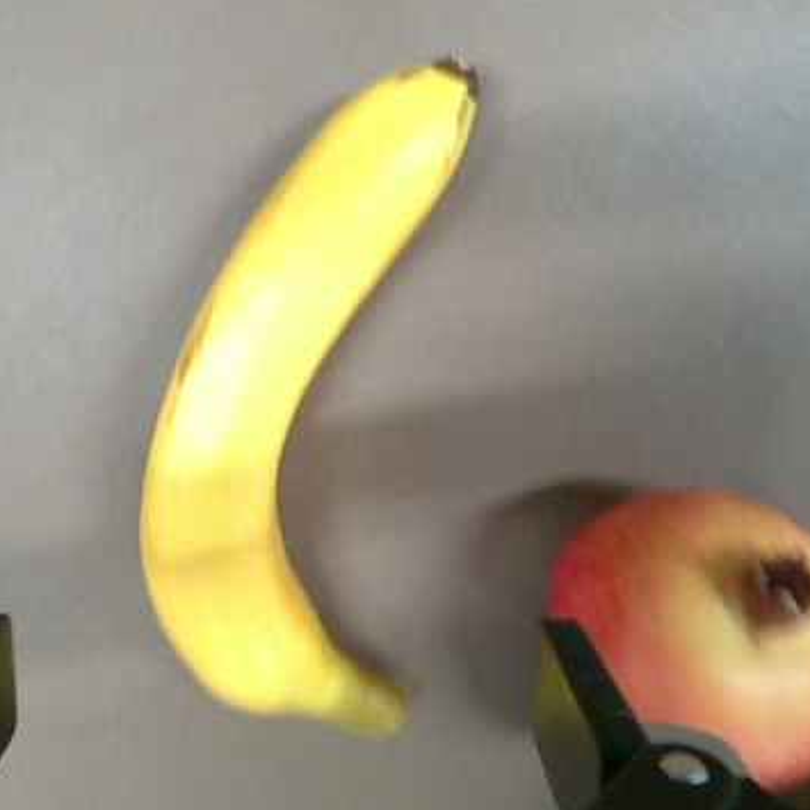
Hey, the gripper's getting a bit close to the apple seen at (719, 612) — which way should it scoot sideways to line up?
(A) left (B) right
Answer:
B
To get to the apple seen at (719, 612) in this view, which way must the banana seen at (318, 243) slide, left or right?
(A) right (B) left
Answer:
A
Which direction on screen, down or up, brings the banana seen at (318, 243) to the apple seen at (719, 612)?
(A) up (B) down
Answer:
B
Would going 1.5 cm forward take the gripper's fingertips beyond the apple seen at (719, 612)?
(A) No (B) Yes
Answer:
A
